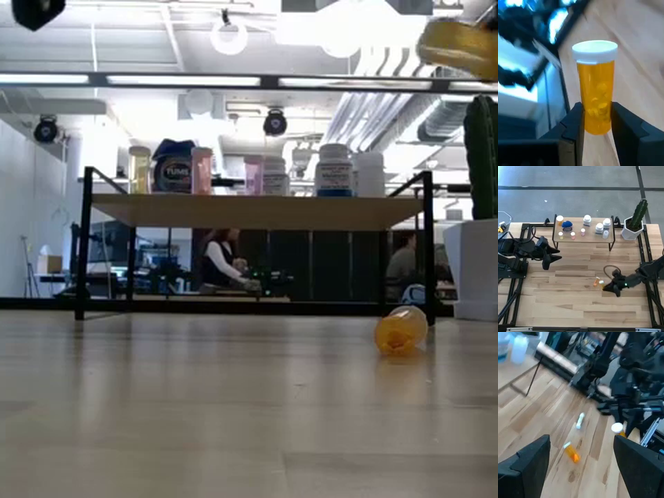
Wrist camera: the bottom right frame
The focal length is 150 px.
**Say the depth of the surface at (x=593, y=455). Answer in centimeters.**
51.9 cm

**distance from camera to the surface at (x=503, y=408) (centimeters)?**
45.2 cm

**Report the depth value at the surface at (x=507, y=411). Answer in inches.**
17.8 in

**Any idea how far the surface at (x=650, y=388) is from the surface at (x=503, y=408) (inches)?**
18.0 in

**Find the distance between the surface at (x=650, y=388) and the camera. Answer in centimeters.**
46.8 cm

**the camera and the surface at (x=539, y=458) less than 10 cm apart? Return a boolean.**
True

